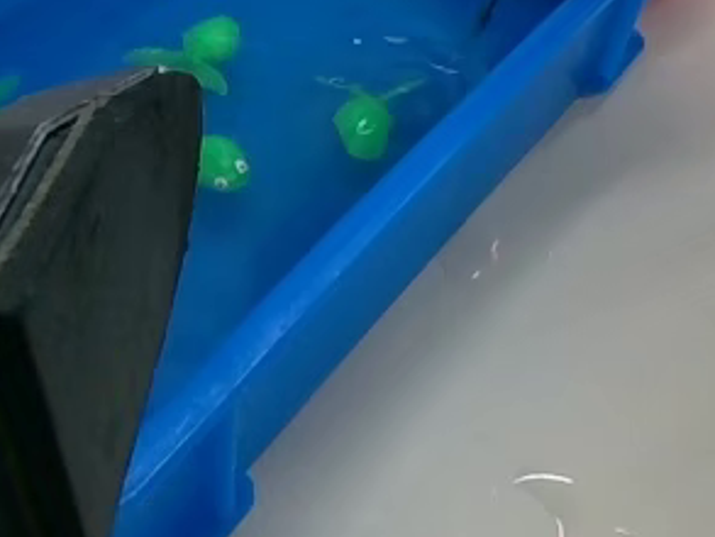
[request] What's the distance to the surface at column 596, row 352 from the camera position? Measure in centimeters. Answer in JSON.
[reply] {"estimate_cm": 27.5}
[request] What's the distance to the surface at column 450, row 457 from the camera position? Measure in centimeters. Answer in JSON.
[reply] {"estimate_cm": 25.2}
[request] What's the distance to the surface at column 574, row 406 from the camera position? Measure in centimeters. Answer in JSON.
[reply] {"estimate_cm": 26.4}
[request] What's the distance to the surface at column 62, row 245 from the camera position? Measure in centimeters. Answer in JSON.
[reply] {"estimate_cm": 6.5}
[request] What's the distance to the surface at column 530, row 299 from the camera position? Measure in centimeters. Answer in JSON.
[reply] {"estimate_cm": 28.4}
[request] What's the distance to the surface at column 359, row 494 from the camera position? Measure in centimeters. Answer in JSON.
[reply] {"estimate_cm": 24.3}
